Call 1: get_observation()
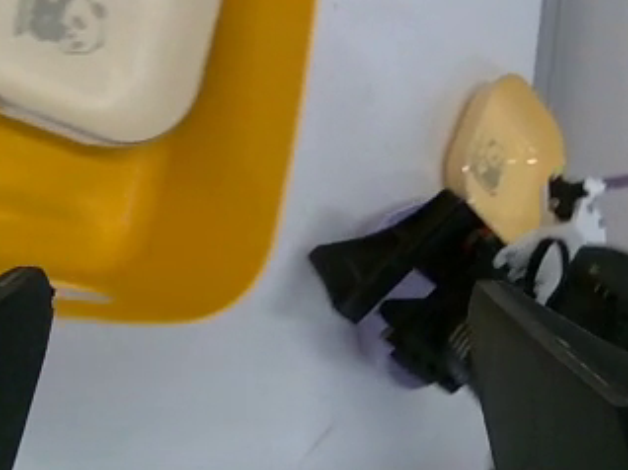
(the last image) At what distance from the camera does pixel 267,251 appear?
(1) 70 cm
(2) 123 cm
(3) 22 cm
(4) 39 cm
(4) 39 cm
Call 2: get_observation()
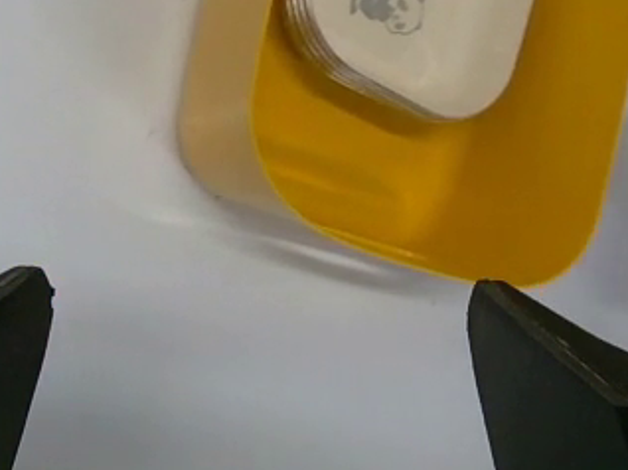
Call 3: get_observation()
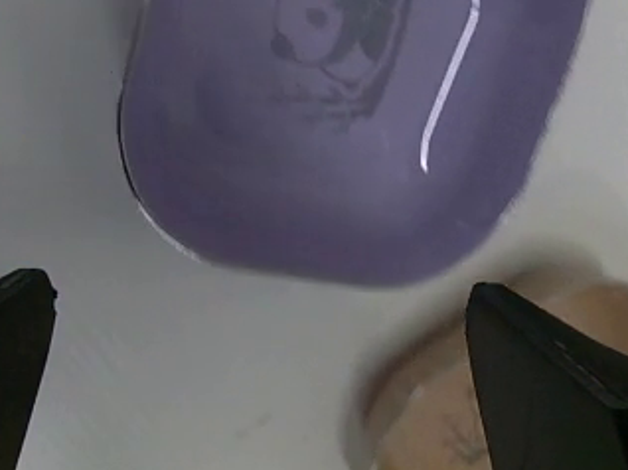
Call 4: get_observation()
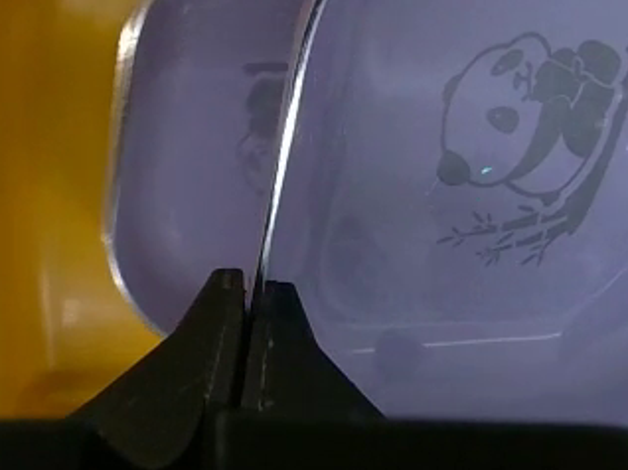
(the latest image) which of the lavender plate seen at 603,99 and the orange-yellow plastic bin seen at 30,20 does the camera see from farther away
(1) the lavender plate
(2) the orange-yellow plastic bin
(2) the orange-yellow plastic bin
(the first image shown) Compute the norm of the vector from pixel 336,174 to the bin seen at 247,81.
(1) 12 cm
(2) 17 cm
(2) 17 cm
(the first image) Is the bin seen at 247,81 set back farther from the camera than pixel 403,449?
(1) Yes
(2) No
(2) No
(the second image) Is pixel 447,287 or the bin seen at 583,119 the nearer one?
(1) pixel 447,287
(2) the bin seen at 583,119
(2) the bin seen at 583,119
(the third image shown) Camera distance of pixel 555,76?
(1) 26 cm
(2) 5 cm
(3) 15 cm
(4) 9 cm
(1) 26 cm
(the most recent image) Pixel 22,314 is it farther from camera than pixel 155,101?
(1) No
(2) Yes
(2) Yes
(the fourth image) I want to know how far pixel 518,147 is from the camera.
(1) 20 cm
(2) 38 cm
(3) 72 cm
(1) 20 cm
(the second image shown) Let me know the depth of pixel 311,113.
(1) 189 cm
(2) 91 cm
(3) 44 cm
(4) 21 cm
(3) 44 cm
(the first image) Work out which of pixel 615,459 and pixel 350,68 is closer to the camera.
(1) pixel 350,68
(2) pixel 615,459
(2) pixel 615,459
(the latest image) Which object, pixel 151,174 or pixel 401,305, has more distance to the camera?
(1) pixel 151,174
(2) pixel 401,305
(1) pixel 151,174
